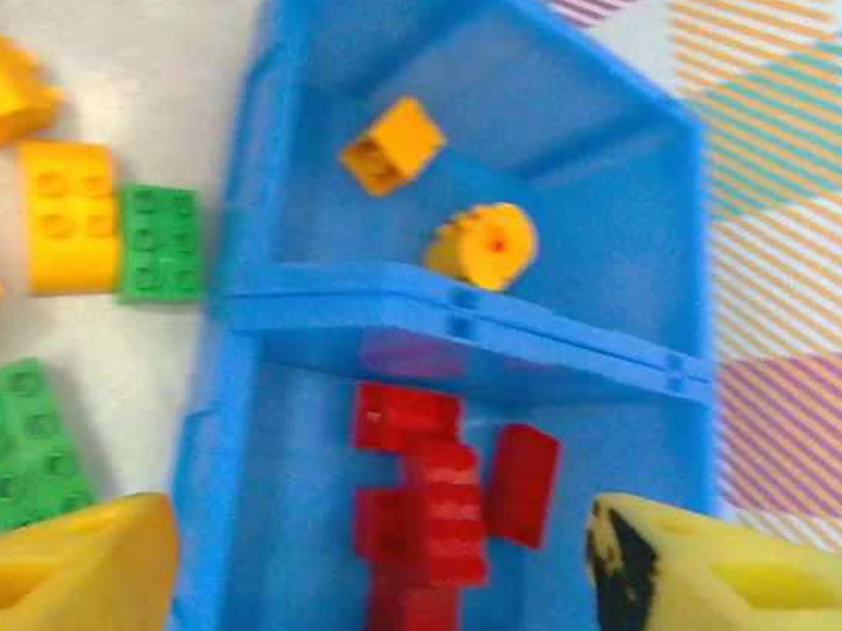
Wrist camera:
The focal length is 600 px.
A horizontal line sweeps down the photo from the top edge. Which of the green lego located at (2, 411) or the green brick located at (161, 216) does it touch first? the green brick
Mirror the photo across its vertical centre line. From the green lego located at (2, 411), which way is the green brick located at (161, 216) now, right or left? left
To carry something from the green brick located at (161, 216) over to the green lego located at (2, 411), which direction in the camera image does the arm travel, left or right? left
